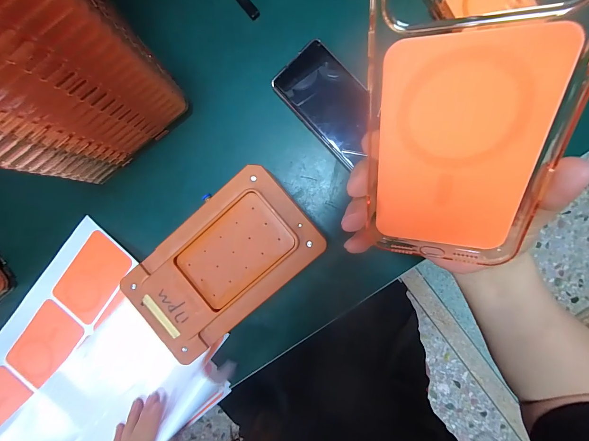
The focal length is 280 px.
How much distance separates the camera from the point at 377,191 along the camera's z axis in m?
0.171

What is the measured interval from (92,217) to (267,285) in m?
0.266

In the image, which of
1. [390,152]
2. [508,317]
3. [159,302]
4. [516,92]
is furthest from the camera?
[159,302]

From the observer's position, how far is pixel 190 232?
0.284m

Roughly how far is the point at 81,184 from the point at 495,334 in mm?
480

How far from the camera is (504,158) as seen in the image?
0.134m

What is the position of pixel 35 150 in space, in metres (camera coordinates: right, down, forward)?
(-0.231, -0.062, 0.251)

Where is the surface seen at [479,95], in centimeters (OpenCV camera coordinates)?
(8.2, -5.5, 12.5)

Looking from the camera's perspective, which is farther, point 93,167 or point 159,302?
point 93,167

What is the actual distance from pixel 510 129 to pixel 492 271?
13.3 cm

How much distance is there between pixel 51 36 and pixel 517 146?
280 mm

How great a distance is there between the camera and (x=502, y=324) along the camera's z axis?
24.6 centimetres

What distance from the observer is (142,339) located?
36.9 cm

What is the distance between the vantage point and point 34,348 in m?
0.377

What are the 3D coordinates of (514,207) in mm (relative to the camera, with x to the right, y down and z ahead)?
(114, -7, 146)

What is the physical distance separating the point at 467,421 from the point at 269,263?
127.4 cm

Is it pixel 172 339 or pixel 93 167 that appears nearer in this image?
pixel 172 339

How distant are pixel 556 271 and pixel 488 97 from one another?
4.150ft

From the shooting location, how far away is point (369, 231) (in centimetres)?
18.3

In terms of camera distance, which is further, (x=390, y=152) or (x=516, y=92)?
(x=390, y=152)

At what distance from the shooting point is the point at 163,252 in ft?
0.948

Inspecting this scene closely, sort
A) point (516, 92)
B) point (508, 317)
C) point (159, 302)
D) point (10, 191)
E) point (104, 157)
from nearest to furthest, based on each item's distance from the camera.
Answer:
point (516, 92), point (508, 317), point (159, 302), point (104, 157), point (10, 191)

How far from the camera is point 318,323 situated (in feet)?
1.173
